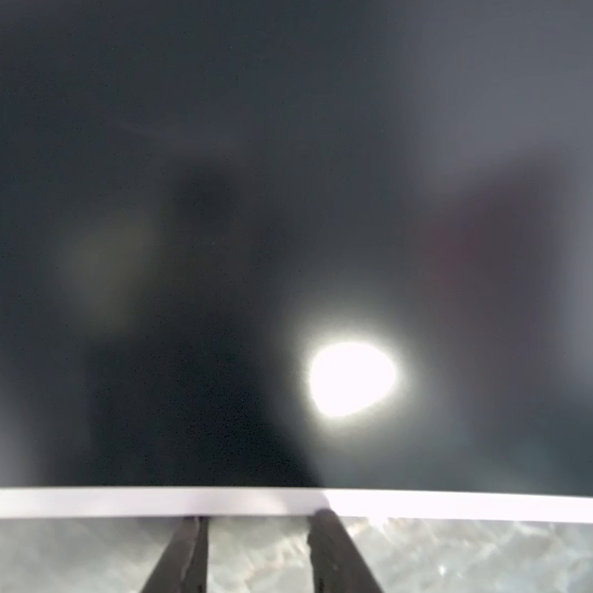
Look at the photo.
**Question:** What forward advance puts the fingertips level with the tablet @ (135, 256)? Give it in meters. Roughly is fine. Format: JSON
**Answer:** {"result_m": 0.01}

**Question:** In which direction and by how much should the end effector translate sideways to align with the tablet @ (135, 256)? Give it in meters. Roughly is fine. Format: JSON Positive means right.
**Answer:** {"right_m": -0.02}

